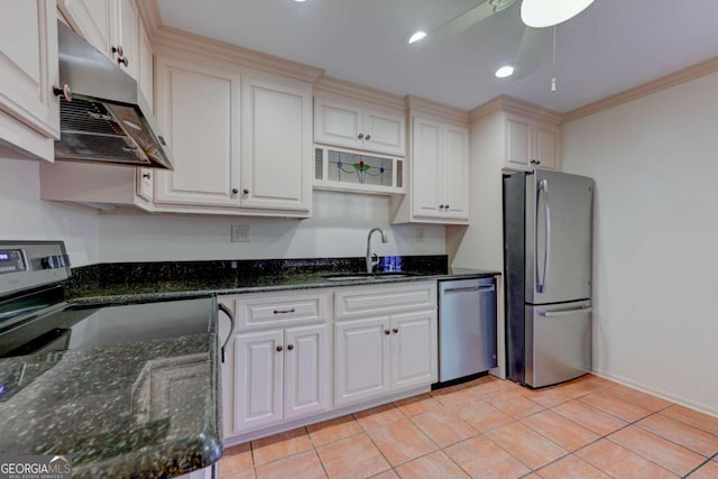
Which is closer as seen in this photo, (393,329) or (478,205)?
(393,329)

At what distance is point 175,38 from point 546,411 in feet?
10.6

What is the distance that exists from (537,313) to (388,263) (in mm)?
1218

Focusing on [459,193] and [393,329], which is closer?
[393,329]

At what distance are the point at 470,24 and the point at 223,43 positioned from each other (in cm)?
143

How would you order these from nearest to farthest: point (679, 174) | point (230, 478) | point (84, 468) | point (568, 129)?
point (84, 468) → point (230, 478) → point (679, 174) → point (568, 129)

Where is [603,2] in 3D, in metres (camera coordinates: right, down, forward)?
(1.19, -1.15, 1.54)

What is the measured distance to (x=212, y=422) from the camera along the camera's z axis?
1.39 ft

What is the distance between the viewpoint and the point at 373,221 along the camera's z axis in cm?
278

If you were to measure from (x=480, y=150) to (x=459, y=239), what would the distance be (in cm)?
83

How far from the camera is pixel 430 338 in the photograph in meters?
2.32

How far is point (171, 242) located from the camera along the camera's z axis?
6.76 feet

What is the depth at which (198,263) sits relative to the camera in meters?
2.11

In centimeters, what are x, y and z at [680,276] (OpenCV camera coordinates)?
(224, 26, 220)

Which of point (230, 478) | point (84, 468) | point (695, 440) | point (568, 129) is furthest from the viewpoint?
point (568, 129)

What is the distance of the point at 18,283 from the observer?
1003 mm

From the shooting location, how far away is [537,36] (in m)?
1.33

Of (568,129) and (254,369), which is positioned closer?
(254,369)

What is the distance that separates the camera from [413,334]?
225cm

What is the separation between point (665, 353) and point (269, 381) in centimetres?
275

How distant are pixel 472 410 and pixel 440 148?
2035mm

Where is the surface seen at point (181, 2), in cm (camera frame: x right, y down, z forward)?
(-89, -118, 158)

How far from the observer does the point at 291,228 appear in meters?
2.43
